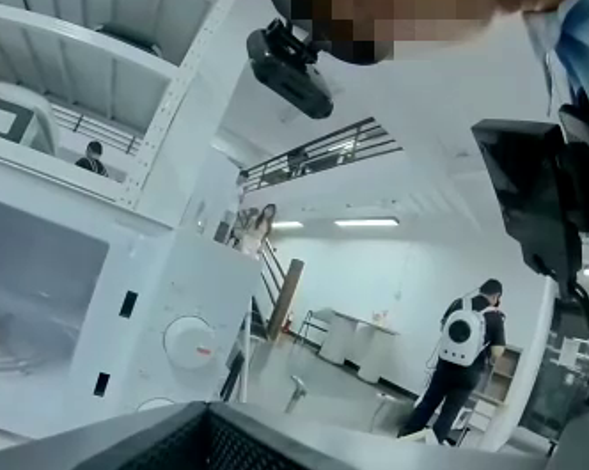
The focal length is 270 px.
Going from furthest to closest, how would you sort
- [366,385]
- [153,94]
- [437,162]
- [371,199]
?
[371,199] > [366,385] > [437,162] > [153,94]

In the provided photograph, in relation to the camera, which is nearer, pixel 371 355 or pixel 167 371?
pixel 167 371

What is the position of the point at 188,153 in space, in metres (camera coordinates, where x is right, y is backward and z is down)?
(-0.455, -1.143, -0.384)

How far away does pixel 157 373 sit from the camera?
16.6 centimetres

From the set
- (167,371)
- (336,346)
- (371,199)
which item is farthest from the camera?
(371,199)

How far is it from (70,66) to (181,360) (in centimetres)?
114.8

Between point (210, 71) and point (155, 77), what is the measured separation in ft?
1.840

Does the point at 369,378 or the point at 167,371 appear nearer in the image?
the point at 167,371

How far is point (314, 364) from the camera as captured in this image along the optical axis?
3.252m

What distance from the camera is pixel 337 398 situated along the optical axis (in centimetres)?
237.0

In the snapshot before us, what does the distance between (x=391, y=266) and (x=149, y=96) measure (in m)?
3.902

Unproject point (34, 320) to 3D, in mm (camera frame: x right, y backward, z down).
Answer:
(-390, -269, 123)

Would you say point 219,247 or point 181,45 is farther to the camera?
point 181,45

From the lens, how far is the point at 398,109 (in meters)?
2.286

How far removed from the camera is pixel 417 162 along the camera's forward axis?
2702 mm

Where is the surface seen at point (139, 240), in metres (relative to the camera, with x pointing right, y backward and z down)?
(-0.121, -0.188, 0.002)

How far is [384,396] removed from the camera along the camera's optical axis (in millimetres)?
2518

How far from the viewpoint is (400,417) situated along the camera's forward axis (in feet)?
8.233

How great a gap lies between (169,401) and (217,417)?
0.416 feet

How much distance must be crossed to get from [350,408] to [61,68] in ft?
9.890

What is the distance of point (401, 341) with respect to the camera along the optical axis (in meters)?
3.522

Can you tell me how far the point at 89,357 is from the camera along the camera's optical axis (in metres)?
0.159

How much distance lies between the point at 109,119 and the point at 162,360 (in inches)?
52.42
